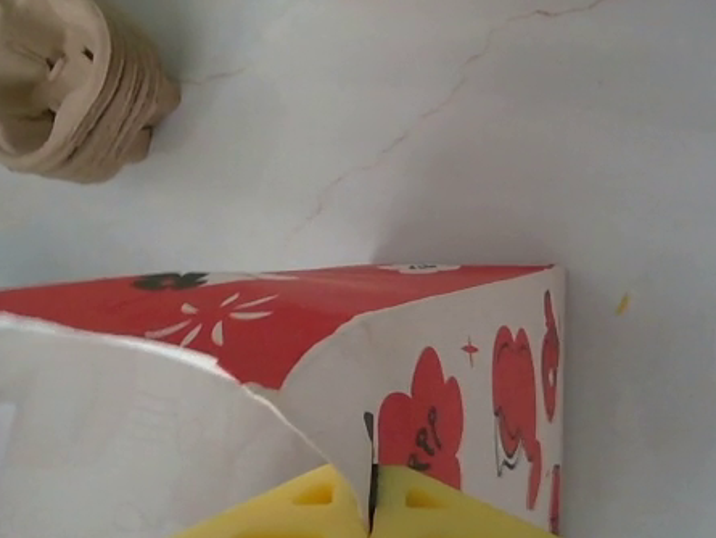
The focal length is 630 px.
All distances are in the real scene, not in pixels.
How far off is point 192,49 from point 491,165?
0.722 feet

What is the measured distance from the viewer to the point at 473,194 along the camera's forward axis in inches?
13.27

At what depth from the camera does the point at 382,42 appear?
361 mm

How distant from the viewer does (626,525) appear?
30.3cm

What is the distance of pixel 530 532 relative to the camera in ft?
0.23

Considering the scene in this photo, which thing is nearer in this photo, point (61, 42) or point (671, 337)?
point (671, 337)

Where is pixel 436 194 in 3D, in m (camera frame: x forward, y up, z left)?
(0.346, 0.041, -0.043)

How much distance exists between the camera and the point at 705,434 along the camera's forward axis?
0.29 m

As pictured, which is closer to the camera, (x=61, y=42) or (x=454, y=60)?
(x=454, y=60)

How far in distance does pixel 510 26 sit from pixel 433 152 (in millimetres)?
76

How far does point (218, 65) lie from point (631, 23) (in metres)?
0.25

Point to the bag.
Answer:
(477, 368)

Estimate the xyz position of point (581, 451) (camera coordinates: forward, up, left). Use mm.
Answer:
(312, -91, -111)

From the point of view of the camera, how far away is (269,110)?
393 mm

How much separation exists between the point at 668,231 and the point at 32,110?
0.37 metres

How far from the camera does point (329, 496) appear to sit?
81 millimetres

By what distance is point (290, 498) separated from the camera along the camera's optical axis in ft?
0.26

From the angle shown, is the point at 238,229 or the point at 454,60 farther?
the point at 238,229
